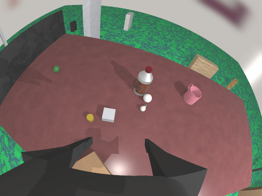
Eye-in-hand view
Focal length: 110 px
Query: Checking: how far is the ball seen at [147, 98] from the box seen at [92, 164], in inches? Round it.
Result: 15 in
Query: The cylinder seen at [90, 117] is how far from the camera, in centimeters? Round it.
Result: 44 cm
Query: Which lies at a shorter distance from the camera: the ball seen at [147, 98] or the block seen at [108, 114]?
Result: the block
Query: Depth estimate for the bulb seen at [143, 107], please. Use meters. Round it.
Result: 0.50 m
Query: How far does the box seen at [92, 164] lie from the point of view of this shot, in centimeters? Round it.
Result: 32 cm
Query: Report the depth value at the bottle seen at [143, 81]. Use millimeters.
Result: 472 mm
